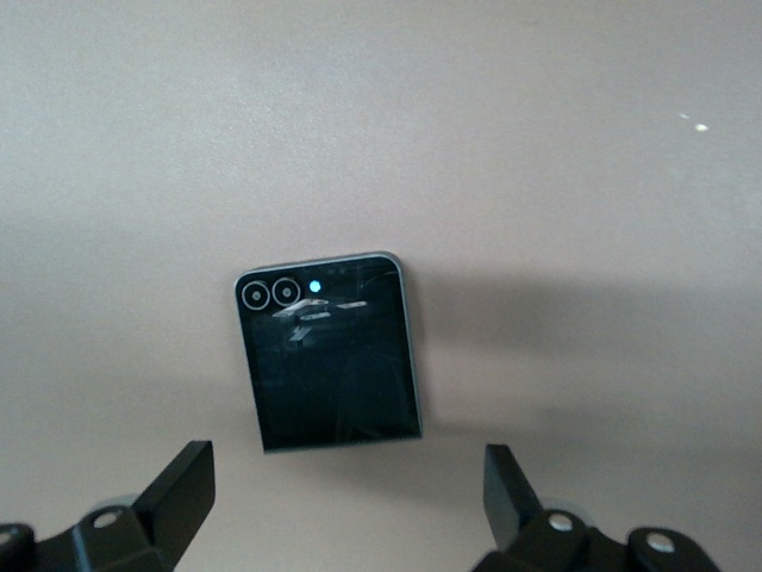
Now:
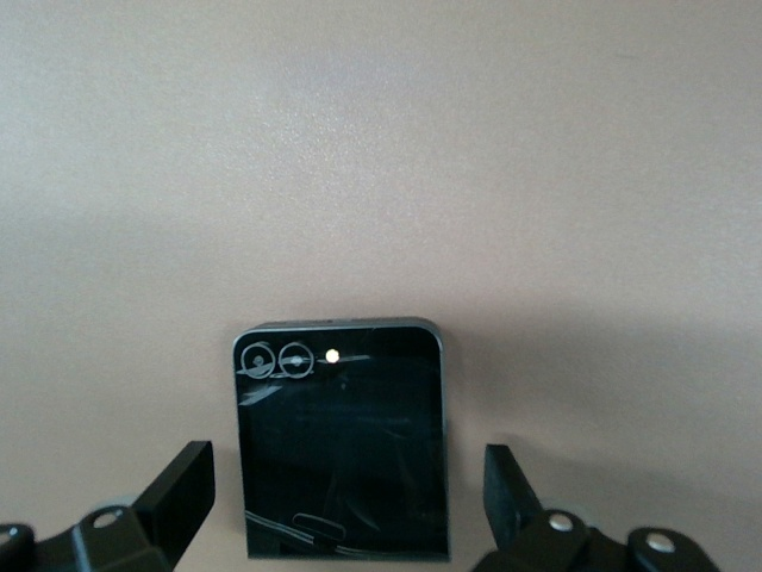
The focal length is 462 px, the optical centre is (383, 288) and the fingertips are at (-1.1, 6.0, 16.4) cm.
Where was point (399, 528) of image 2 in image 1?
[380, 420]
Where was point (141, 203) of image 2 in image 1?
[143, 177]
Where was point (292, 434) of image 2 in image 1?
[289, 352]
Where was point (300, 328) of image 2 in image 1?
[287, 266]
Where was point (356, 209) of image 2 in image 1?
[323, 166]
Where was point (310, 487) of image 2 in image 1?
[308, 395]
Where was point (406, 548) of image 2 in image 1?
[387, 434]
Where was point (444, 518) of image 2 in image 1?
[415, 406]
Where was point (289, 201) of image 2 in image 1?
[268, 165]
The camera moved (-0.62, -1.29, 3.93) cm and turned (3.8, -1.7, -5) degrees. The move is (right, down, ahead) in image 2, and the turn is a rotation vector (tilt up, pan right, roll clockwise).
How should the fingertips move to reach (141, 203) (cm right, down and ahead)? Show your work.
In image 1: (143, 177)
Lens distortion: small
With the camera's turn undone = (143, 177) rotated by (-3.8, 1.7, 5) degrees = (172, 191)
Shift in x = 172 − 141 = 31 px
Pixels from centre = 172 − 383 = -211 px
Depth = (focal length × move right − pixels from centre × move ahead) ÷ shift = (462 × (-0.62) − (-211) × 3.93) ÷ 31 = (-286.44 − (-829.23)) ÷ 31 = 542.79 ÷ 31 = 17.5 cm
Right of the camera = (x − centre x) × depth ÷ focal length = (141 − 383) × 17.5 ÷ 462 = -9.2 cm
Down from the camera = (y − centre y) × depth ÷ focal length = (203 − 288) × 17.5 ÷ 462 = -3.2 cm
Offset = (right, down, depth) − fingertips = (-9.2, -3.2, 17.5) − (-1.1, 6.0, 16.4) = (-8.1, -9.2, 1.1) cm
Between the fingers? no
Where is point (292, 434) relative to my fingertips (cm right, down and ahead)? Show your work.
In image 1: (289, 352)
Lens distortion: small
With the camera's turn undone = (289, 352) rotated by (-3.8, 1.7, 5) degrees = (296, 375)
Shift in y = 375 − 434 = -59 px
Pixels from centre = 375 − 288 = 87 px
Depth = (focal length × move down − pixels from centre × move ahead) ÷ shift = (462 × (-1.29) − 87 × 3.93) ÷ (-59) = (-595.98 − 341.91) ÷ (-59) = -937.89 ÷ (-59) = 15.9 cm
Right of the camera = (x − centre x) × depth ÷ focal length = (292 − 383) × 15.9 ÷ 462 = -3.1 cm
Down from the camera = (y − centre y) × depth ÷ focal length = (434 − 288) × 15.9 ÷ 462 = 5.0 cm
Offset = (right, down, depth) − fingertips = (-3.1, 5.0, 15.9) − (-1.1, 6.0, 16.4) = (-2.0, -1.0, -0.5) cm
Between the fingers? maybe
